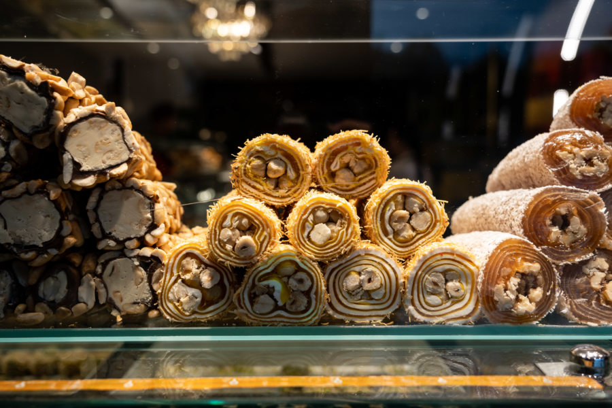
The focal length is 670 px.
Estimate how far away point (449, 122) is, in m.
0.52
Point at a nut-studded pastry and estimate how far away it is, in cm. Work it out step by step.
Pixel: (539, 218)
Endpoints: (455, 211), (604, 226)
Span in the image = √((604 − 455)² + (226 − 211)²) = 150 px
Physical span ≈ 9.5 cm
Distance = focal length × physical span ÷ span in the image = 670 × 9.5 ÷ 150 = 42.4 cm
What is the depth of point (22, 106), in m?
0.43
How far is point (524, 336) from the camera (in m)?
0.40
